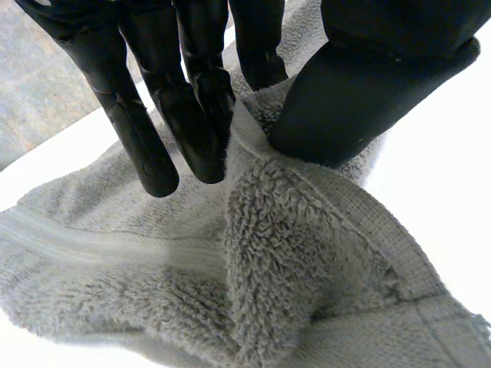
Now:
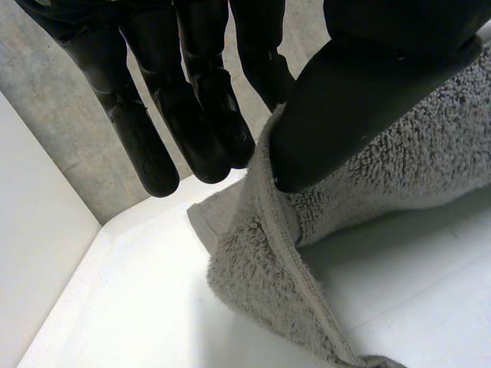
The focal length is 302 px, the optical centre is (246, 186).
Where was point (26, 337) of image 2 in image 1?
out of view
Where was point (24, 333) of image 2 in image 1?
out of view
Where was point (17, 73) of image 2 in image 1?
out of view
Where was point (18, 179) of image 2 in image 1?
out of view
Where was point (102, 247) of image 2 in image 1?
out of view
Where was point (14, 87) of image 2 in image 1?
out of view
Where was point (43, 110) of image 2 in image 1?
out of view
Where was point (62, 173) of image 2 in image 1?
out of view
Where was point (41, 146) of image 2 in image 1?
out of view
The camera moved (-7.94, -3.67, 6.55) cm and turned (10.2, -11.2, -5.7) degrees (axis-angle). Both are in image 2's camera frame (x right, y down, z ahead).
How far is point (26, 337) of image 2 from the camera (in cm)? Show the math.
In image 1: out of view, so can't triangulate
Estimated depth ≈ 33.7 cm
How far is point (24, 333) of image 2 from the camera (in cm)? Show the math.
In image 1: out of view, so can't triangulate
Estimated depth ≈ 33.8 cm
